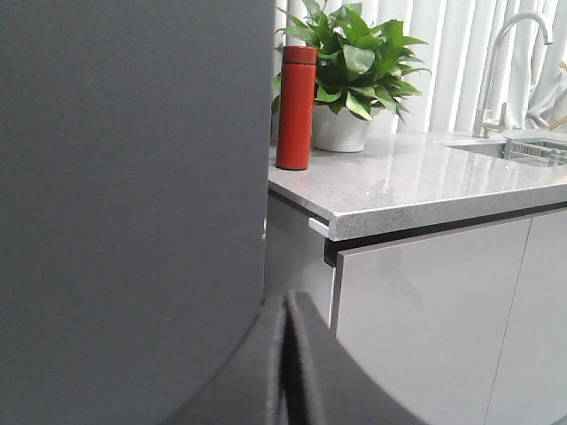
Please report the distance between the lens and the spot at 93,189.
About 0.435 m.
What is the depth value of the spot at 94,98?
About 0.415 m.
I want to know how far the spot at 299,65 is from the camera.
About 0.780 m.
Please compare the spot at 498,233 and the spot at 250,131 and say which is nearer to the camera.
The spot at 250,131.
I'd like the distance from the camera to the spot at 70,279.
About 0.440 m.
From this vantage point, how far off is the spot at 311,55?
About 0.781 m.
